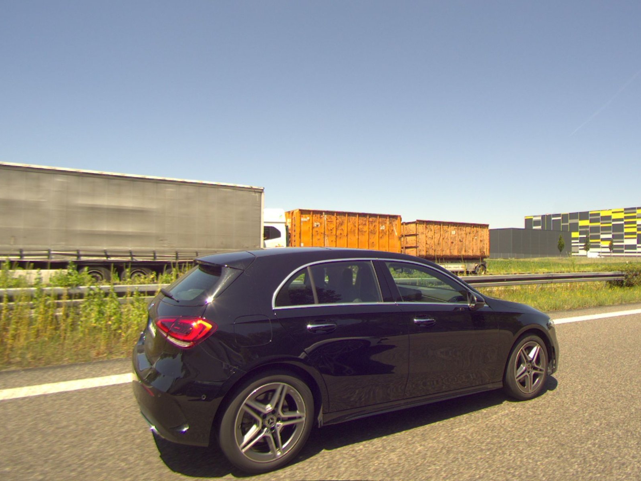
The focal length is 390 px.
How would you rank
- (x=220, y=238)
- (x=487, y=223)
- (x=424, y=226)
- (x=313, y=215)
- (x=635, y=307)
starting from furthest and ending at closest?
(x=487, y=223), (x=424, y=226), (x=313, y=215), (x=220, y=238), (x=635, y=307)

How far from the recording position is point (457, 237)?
89.4 feet

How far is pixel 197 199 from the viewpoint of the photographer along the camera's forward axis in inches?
596

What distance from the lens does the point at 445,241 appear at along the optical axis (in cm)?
2669

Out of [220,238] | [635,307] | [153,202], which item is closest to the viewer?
[635,307]

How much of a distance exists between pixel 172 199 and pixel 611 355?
45.0 feet

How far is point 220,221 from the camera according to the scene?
15480 millimetres

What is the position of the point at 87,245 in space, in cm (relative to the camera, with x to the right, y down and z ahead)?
(-769, 15, 1346)

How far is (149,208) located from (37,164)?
3423mm

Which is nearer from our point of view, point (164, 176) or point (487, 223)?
point (164, 176)

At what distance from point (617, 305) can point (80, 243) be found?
16.1 metres

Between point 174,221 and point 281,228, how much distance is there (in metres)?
4.15

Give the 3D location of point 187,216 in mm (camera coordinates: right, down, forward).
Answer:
(-4932, -873, 14952)

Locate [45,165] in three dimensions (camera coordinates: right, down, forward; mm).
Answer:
(-8747, -2297, 13035)

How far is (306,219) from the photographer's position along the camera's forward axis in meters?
21.7

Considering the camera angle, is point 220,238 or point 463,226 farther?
point 463,226

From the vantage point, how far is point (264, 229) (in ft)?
53.5

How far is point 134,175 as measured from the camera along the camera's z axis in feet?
46.5

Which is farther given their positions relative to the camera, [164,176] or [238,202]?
[238,202]

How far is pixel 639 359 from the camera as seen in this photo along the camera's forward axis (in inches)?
203

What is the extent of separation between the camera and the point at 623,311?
29.7 ft

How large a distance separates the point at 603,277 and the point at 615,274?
0.73 metres

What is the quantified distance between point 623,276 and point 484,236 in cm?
1438
